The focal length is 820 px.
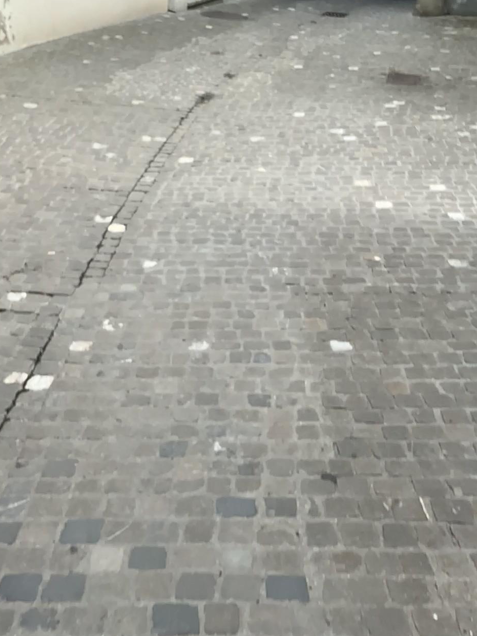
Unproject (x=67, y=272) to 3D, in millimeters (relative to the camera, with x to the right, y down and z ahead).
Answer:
(-844, -223, 4029)

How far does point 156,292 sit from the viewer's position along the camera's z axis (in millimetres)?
3854

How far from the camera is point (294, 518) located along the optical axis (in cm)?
232

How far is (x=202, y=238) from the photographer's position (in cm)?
448

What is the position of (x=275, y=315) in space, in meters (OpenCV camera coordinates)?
(0.16, -0.01, 3.63)

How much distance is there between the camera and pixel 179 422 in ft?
9.20

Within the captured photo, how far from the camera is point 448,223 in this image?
4721mm

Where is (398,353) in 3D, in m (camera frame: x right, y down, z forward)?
(0.63, 0.14, 3.30)

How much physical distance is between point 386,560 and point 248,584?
371 millimetres

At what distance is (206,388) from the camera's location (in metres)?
3.03

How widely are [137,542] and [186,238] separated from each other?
8.15 ft

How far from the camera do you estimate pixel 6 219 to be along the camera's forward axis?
469 cm

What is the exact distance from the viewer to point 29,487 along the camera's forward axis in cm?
244

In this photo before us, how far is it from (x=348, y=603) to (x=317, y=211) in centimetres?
316

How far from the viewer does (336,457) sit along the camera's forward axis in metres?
2.61
